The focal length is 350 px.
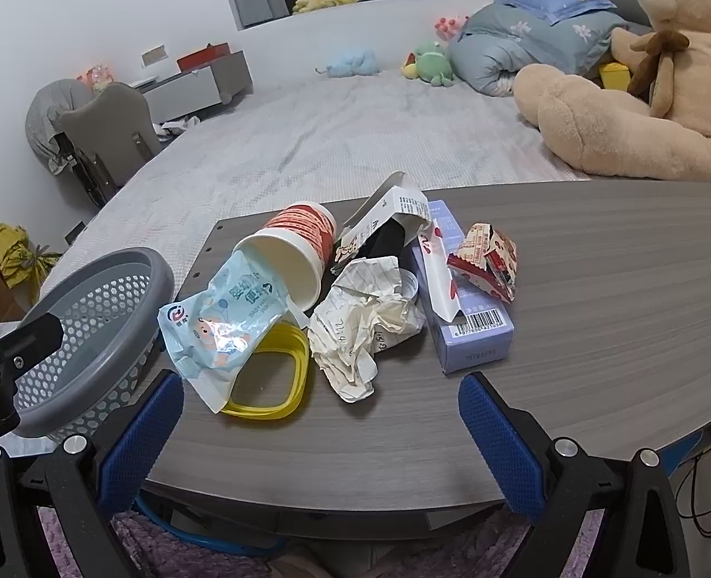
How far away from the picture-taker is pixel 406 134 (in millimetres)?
761

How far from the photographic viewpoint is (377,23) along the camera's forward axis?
52.08 inches

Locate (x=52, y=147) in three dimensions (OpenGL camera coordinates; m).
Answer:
(-1.399, 0.659, -1.032)

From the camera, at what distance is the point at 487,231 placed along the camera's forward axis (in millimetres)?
209

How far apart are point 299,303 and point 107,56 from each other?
222.5cm

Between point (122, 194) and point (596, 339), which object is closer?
point (596, 339)

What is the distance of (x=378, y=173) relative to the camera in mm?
626

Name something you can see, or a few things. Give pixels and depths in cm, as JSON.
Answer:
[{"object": "light blue wipes packet", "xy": [221, 328], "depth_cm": 20.1}, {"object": "red wrapper", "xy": [487, 261], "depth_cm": 18.3}, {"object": "grey wood table", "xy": [602, 328], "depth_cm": 20.4}, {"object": "yellow lid", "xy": [274, 378], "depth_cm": 22.5}, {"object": "purple box", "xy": [473, 328], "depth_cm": 19.1}, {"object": "tipped paper cup", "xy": [291, 252], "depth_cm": 23.0}]

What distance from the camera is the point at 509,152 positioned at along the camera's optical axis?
2.065 feet

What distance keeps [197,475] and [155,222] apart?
0.641 m

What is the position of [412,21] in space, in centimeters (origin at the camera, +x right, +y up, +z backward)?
(32.1, 130.6, -129.9)

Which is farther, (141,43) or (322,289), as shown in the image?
(141,43)

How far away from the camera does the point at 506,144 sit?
0.664m

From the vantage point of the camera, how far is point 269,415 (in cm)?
19.7

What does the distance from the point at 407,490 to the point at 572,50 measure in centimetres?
117.7

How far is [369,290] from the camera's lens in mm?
218

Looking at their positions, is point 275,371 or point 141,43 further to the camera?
point 141,43

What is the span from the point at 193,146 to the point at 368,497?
1201 millimetres
